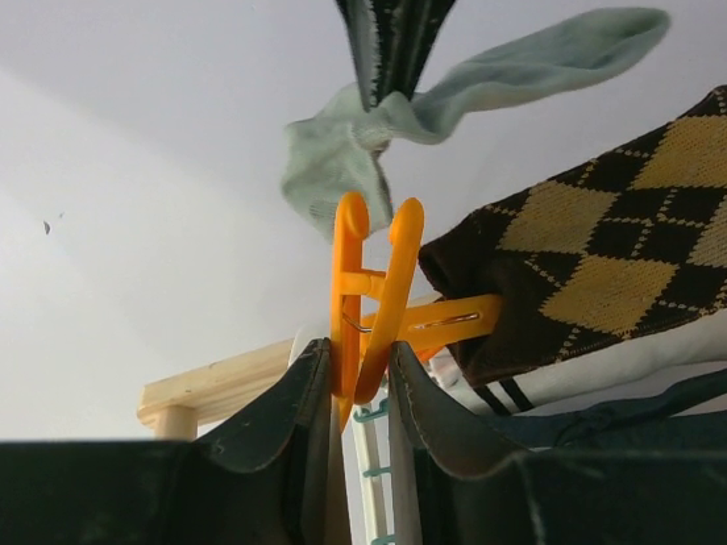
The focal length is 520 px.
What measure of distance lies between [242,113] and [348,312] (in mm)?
388

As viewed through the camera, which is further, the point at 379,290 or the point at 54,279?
the point at 54,279

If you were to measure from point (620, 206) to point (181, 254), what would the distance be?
38.6 centimetres

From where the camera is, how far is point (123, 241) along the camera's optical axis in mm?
486

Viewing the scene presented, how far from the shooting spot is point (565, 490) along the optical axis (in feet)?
0.106

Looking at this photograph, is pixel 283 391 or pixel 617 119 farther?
pixel 617 119

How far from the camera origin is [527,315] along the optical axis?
0.632ft

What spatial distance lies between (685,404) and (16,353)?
576 mm

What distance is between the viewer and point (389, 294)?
14.4cm

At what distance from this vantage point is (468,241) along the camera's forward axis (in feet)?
0.677

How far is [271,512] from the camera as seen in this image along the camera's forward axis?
51mm

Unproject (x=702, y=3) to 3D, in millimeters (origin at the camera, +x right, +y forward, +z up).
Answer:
(289, 448, 230)

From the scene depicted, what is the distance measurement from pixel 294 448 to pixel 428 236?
406 millimetres

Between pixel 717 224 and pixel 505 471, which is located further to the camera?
pixel 717 224

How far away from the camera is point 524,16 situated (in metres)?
0.470

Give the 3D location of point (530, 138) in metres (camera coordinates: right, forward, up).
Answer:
(0.146, 0.464, 0.118)

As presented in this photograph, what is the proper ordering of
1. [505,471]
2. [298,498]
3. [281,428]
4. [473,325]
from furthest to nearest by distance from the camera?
1. [473,325]
2. [281,428]
3. [298,498]
4. [505,471]

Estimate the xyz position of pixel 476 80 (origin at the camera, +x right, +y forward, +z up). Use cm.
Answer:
(3.7, 17.5, 6.4)

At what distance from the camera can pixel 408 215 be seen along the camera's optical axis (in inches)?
5.68

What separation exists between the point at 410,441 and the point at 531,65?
0.479 feet

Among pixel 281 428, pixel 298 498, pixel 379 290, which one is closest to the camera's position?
pixel 298 498

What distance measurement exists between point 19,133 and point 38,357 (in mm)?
224

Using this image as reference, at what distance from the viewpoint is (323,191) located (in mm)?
194
